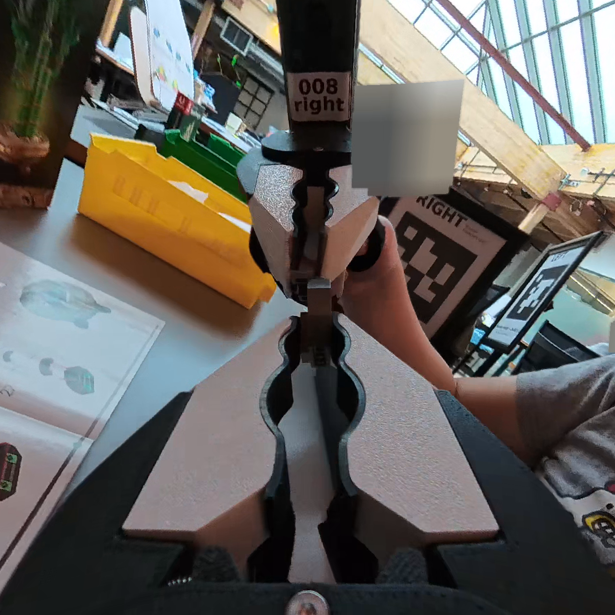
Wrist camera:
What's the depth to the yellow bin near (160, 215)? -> 532 millimetres
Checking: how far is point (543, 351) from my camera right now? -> 1703 millimetres
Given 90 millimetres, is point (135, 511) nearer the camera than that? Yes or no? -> yes
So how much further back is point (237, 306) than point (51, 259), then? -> 171 millimetres
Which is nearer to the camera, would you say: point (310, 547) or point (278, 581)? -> point (278, 581)
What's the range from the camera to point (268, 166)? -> 225 millimetres
